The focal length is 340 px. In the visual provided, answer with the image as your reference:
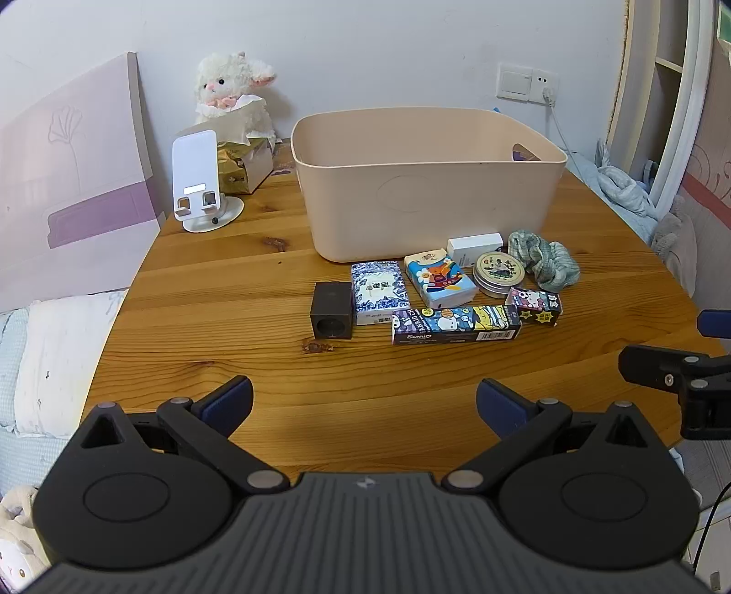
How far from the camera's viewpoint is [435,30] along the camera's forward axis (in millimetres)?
535

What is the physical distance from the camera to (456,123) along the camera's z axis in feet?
1.434

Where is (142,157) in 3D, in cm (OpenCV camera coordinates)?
(-46.8, -29.2, 55.3)

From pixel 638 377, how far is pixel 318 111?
715 mm

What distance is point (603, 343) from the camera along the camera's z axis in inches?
10.84

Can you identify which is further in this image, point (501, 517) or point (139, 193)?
point (139, 193)

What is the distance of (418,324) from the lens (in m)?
0.274

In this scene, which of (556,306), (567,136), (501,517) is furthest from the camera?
(567,136)

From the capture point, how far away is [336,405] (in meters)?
0.250

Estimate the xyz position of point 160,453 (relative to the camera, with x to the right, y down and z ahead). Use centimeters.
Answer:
(-4.7, 3.5, 6.0)

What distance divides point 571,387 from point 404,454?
155 mm

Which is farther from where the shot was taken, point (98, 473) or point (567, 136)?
point (567, 136)

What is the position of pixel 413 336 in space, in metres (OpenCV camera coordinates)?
(0.038, 0.031, 0.276)

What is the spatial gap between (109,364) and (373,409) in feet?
0.889

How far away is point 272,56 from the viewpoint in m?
0.539

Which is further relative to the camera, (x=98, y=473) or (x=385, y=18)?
(x=385, y=18)

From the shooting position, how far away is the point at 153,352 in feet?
0.932

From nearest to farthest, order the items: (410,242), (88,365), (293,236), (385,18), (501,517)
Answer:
1. (501,517)
2. (410,242)
3. (293,236)
4. (385,18)
5. (88,365)

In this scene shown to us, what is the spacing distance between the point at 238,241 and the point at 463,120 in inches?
14.03

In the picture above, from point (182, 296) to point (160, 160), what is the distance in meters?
0.516

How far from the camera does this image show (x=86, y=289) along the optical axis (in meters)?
0.693

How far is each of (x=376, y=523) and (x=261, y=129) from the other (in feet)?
2.140

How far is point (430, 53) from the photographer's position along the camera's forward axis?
572 mm
